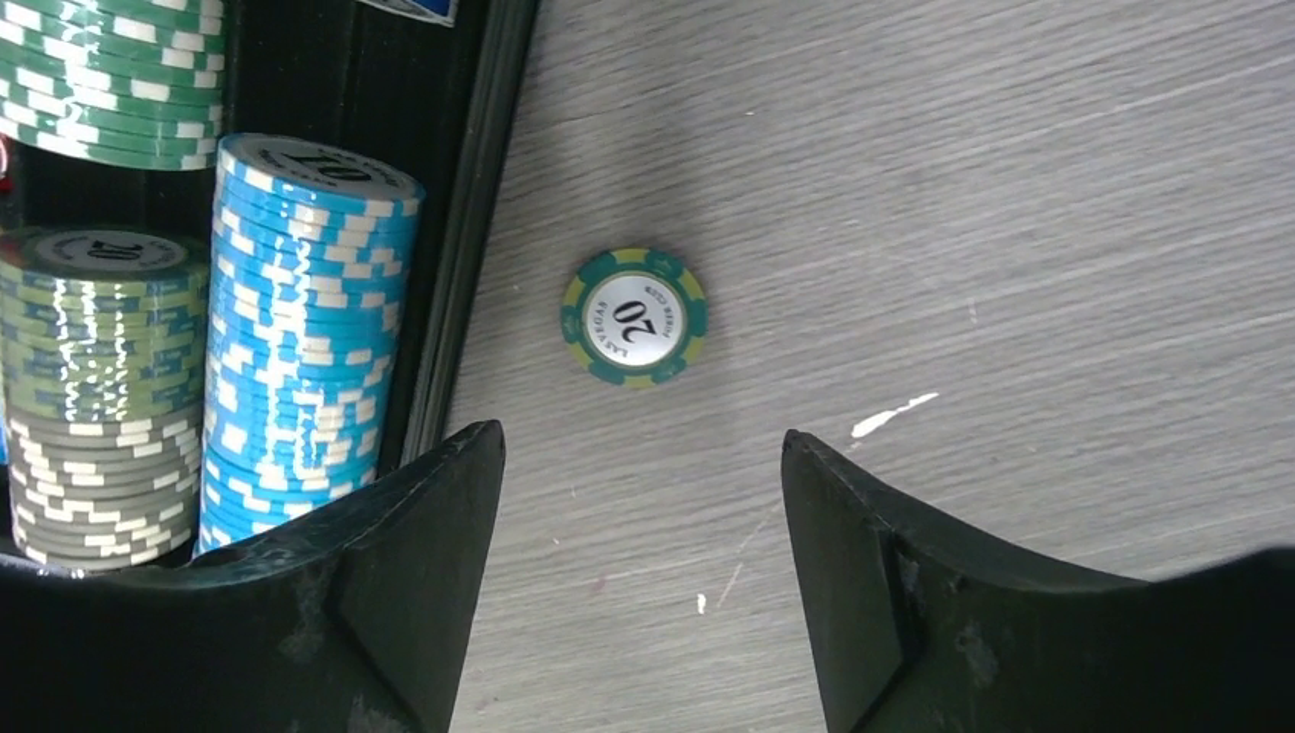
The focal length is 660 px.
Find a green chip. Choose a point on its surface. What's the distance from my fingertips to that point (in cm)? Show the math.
Where the fingertips would meet: pixel (637, 443), depth ≈ 14.9 cm
Green chip: pixel (636, 298), depth ≈ 17.8 cm
Ahead = object depth - fingertip depth = 17.8 - 14.9 = 2.9 cm
Right of the fingertips ≈ -0.1 cm
Down from the fingertips ≈ -3.6 cm
Total distance = sqrt(ahead^2 + right^2 + down^2) = sqrt(2.9^2 + (-0.1)^2 + (-3.6)^2) = 4.6 cm
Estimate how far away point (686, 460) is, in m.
0.201
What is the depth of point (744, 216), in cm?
17.1
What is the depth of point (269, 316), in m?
0.131
